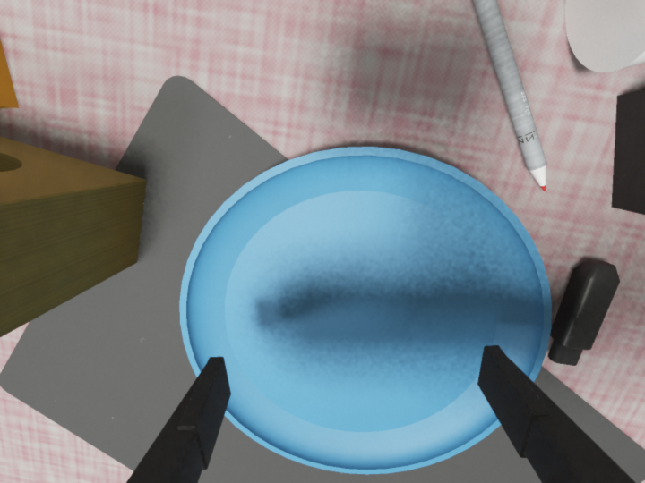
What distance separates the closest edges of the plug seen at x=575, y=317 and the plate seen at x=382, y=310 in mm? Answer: 8 millimeters.
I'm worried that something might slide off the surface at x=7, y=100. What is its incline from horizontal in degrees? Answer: 90°.
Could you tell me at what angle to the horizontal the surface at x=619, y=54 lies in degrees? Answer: 90°.
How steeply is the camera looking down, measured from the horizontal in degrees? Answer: 73°.
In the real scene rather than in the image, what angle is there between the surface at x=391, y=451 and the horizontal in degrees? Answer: 29°.
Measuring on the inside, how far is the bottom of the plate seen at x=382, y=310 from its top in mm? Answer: 10 millimeters.
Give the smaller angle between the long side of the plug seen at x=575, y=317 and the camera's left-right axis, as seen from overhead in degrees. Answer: 83°.
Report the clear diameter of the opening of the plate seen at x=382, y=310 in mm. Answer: 167 millimeters.
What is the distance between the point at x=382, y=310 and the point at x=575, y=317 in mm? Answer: 86 millimeters.
